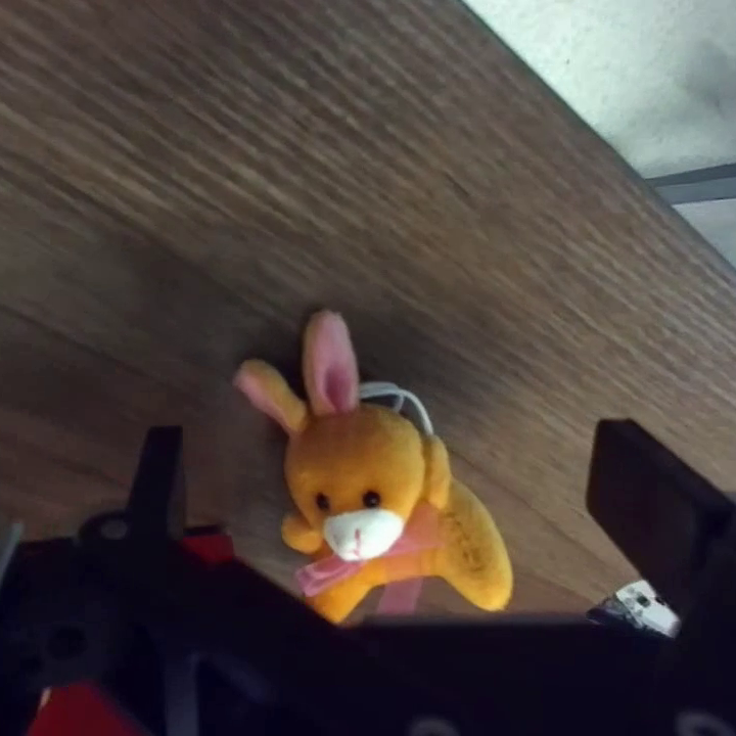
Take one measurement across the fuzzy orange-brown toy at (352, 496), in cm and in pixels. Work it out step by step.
Real size: about 4.9 cm
Endpoints: (285, 541), (439, 440)
Size in the image = sqrt((439 - 285)^2 + (541 - 440)^2) = 184 px
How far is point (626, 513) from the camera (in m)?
0.147
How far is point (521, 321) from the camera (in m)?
0.193
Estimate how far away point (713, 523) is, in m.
0.122
